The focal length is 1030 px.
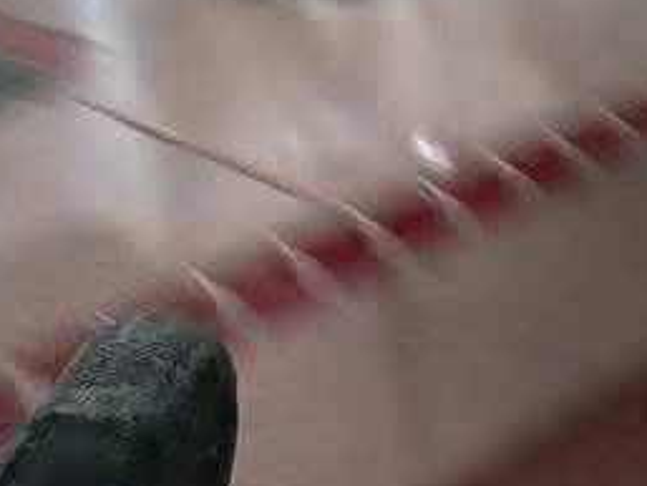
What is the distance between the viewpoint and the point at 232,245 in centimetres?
21.2

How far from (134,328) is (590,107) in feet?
0.612

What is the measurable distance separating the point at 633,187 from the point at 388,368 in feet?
0.286

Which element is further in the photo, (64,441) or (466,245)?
(466,245)

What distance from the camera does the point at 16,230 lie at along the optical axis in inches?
9.19

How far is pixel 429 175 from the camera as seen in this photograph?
9.11 inches

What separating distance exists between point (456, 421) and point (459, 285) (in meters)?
0.038

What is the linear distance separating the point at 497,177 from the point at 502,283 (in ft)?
0.088

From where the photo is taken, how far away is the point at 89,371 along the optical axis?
0.288 ft

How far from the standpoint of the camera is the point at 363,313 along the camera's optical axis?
0.223 metres

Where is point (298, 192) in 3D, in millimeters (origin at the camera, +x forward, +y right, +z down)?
(229, -5, -11)

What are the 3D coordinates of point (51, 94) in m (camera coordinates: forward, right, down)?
(0.327, -0.084, -0.046)

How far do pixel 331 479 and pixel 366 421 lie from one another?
16mm

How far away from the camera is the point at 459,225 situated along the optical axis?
23.1 centimetres

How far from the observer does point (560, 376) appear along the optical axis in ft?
0.888

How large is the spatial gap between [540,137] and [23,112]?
0.156 m

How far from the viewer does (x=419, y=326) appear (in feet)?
0.765

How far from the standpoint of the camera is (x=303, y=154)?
24.8 cm

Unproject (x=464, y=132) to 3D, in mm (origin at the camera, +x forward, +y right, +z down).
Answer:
(248, 35, -27)
